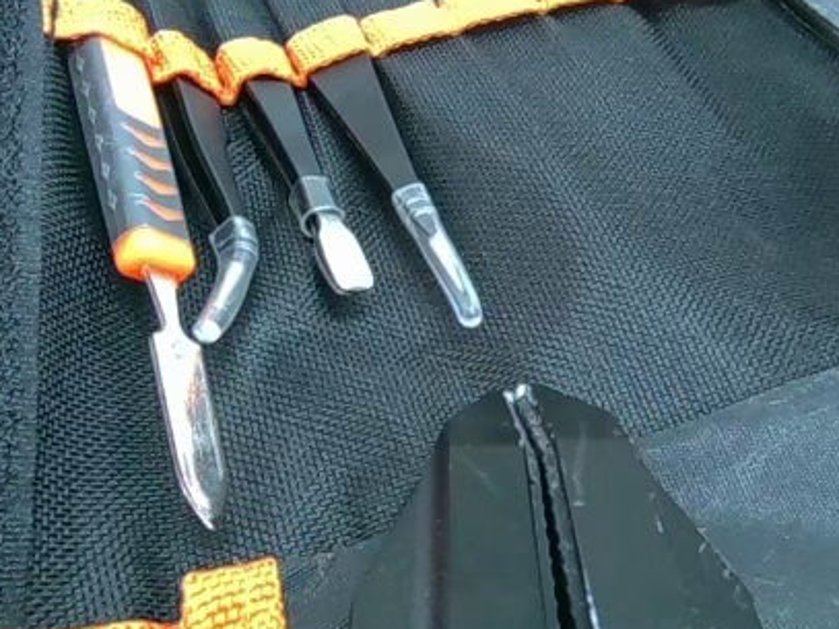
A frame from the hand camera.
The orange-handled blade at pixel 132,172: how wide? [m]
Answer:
Approximately 0.010 metres.
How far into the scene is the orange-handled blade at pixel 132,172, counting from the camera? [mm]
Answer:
About 106 millimetres from the camera.
